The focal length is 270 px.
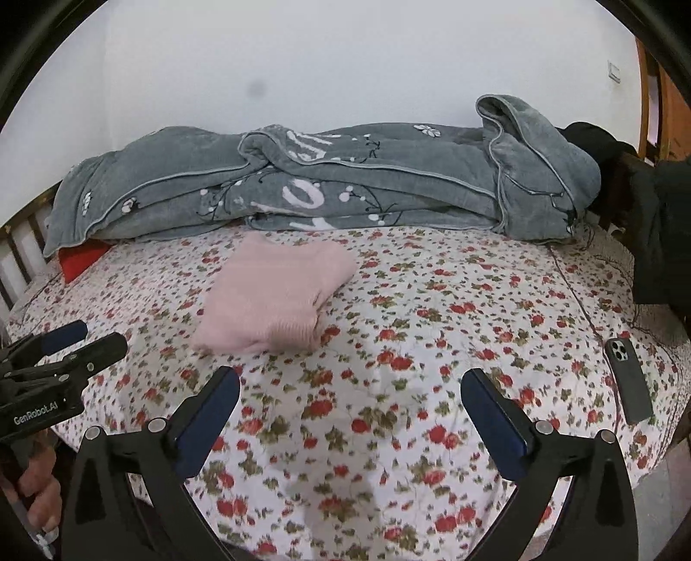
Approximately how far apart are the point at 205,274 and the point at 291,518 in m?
0.463

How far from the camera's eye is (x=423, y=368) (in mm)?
283

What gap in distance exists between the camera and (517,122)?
1.459 feet

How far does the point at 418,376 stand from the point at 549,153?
58.7 cm

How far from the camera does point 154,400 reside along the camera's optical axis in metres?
0.256

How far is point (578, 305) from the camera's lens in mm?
345

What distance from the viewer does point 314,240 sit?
56.3 cm

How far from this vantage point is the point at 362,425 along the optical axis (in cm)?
24.0

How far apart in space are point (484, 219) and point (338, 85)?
0.603 m

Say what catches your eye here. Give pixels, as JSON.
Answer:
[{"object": "dark phone", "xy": [629, 380]}]

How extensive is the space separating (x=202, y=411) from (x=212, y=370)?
25.6 cm

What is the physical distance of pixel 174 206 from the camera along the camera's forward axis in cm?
55.3

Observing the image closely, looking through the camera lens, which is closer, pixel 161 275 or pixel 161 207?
pixel 161 275

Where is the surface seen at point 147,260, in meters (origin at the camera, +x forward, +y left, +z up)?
(0.550, 0.535, 0.088)

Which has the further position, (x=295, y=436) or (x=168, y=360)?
(x=168, y=360)

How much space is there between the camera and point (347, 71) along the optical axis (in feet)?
2.017

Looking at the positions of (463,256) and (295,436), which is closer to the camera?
(295,436)

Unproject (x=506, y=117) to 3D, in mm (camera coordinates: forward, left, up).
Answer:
(478, -395, 448)
